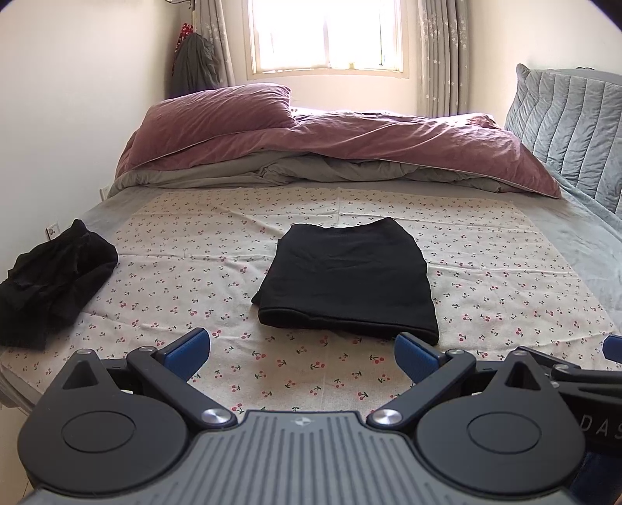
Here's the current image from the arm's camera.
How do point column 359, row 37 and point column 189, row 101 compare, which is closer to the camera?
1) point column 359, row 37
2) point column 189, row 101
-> 2
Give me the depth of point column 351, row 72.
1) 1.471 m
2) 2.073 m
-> 2
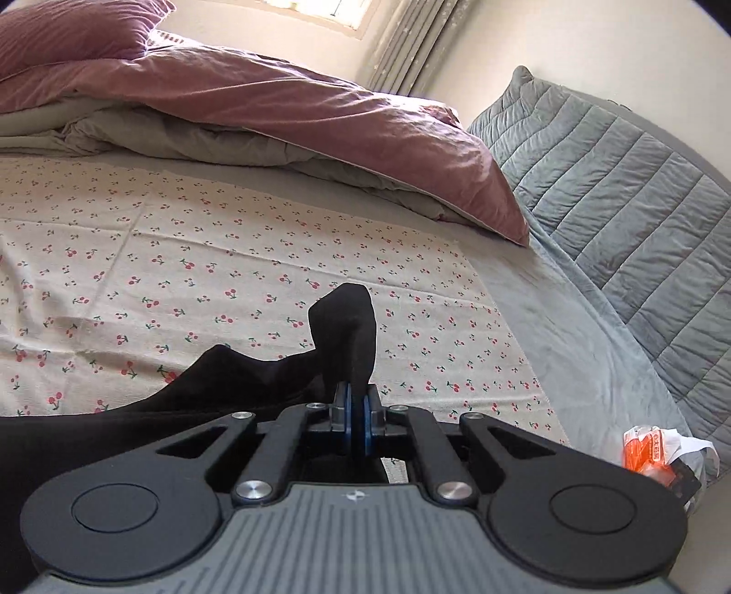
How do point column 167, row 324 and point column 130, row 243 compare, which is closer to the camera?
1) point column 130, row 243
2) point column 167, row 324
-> 2
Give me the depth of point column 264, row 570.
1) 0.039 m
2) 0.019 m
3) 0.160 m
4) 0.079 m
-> 1
